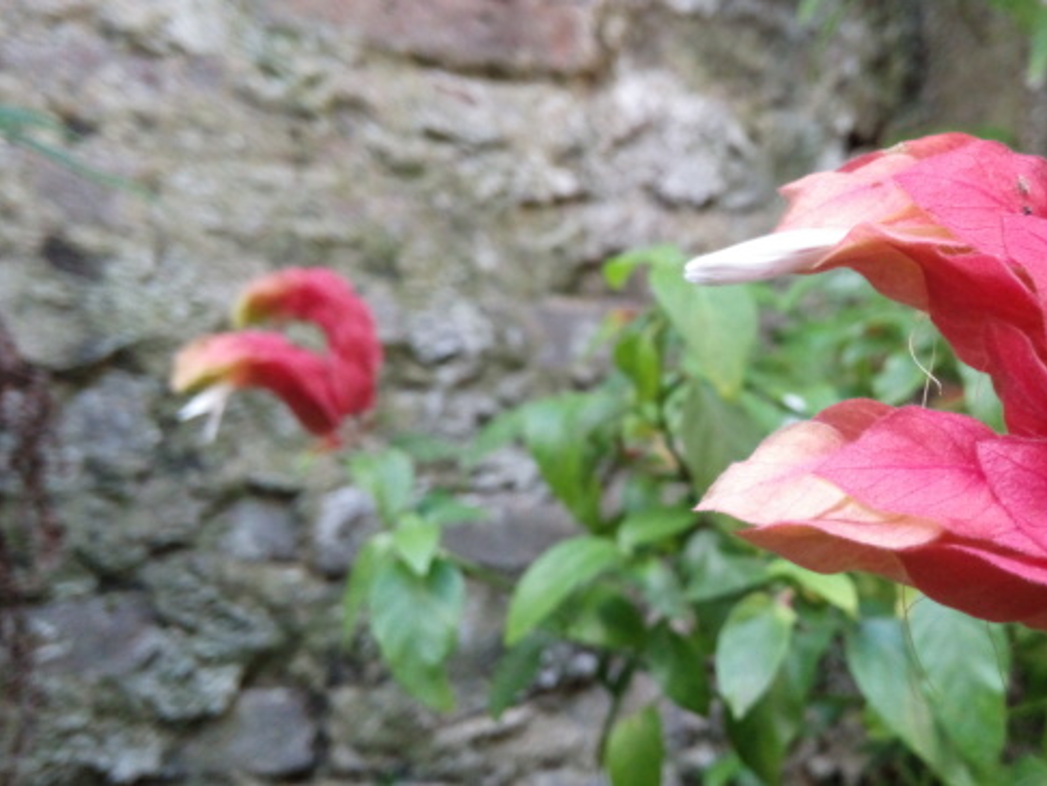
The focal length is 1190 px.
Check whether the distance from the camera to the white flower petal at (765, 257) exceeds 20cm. No
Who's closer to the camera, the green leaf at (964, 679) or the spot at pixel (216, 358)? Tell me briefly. I'd say the green leaf at (964, 679).
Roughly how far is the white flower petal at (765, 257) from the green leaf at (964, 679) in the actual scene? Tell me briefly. My estimate is 12.6cm.
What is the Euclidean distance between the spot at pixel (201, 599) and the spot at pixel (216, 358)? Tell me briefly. Around 8.5cm, point to point.
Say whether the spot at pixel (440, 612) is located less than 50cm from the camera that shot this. Yes
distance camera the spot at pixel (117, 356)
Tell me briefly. 34.5cm or so.
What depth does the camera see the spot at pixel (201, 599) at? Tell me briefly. The depth is 34.8cm.
